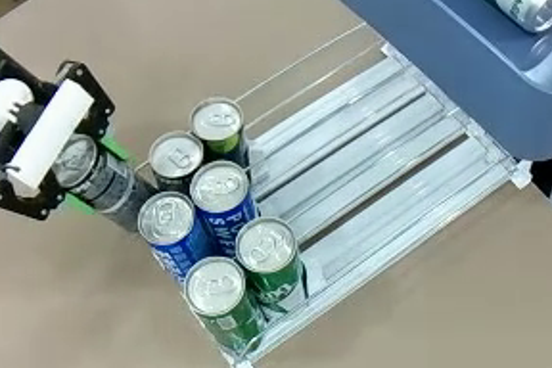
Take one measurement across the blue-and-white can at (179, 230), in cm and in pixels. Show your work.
Real size ≈ 4.8 cm
Edge pixels: (151, 248), (199, 219)
Size in pixels = √((199 - 151)² + (248 - 219)²) = 56 px
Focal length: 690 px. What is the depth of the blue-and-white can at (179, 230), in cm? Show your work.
Depth = focal length × real size / size in pixels = 690 × 4.8 / 56 = 59.1 cm
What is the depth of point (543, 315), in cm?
67.8
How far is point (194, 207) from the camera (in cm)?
60.2
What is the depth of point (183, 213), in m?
0.58
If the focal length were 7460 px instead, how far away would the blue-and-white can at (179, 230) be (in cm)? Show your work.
Depth = focal length × real size / size in pixels = 7460 × 4.8 / 56 = 639.4 cm
